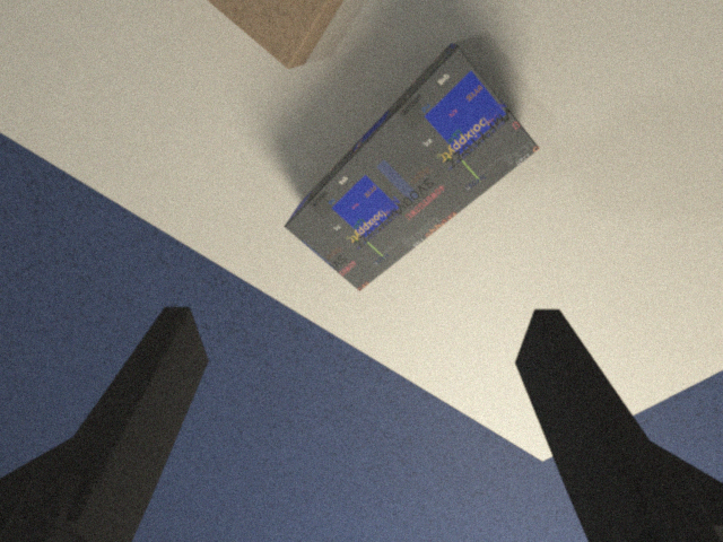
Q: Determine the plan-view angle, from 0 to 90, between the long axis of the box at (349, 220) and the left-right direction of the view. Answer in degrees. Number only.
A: 46
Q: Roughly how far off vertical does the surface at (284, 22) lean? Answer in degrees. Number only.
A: 90
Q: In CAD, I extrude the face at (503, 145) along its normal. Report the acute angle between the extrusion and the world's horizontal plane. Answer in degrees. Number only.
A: 90
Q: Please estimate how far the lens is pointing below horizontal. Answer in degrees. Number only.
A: 57
